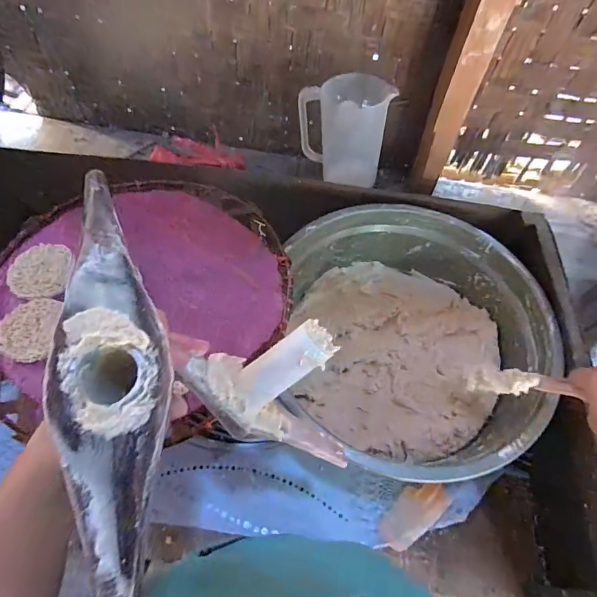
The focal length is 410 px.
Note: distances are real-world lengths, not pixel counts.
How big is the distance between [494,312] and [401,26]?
463mm

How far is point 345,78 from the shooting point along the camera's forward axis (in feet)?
2.203

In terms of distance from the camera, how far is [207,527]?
567 mm

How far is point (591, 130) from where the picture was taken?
72.1 centimetres

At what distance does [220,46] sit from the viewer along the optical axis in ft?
2.213

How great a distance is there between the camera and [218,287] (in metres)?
0.524

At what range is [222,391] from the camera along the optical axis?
305mm

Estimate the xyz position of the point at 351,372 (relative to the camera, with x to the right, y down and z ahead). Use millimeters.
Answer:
(85, 121, 664)

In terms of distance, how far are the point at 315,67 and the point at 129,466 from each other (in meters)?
0.673

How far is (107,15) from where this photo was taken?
675 millimetres

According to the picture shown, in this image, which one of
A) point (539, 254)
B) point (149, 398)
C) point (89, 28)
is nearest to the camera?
point (149, 398)

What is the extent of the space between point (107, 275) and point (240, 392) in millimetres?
128

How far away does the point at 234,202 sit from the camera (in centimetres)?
60.4

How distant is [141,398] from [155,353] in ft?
0.083

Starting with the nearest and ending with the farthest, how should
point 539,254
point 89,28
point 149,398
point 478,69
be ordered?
point 149,398 < point 478,69 < point 539,254 < point 89,28

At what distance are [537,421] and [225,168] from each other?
0.651 m

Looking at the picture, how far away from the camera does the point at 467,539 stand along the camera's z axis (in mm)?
567

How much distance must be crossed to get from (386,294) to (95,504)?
0.582 meters

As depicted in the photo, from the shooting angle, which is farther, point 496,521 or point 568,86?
point 568,86

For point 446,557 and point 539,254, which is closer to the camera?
point 446,557

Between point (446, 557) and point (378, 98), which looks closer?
point (446, 557)

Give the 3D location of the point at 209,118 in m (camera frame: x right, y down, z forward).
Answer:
(-0.172, -0.348, 0.792)

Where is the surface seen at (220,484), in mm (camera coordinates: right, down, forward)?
(-113, 271, 596)
